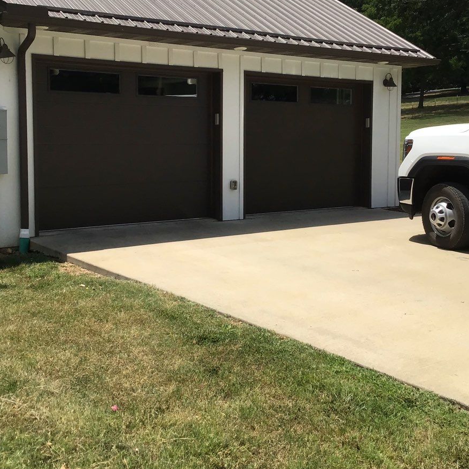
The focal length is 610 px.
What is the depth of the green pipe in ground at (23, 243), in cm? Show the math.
Edges: (24, 228), (24, 254)
Real size ≈ 32.7 cm
Size in the image = 254 - 228 = 26 px
Depth = focal length × real size / size in the image = 610 × 32.7 / 26 = 767.2 cm
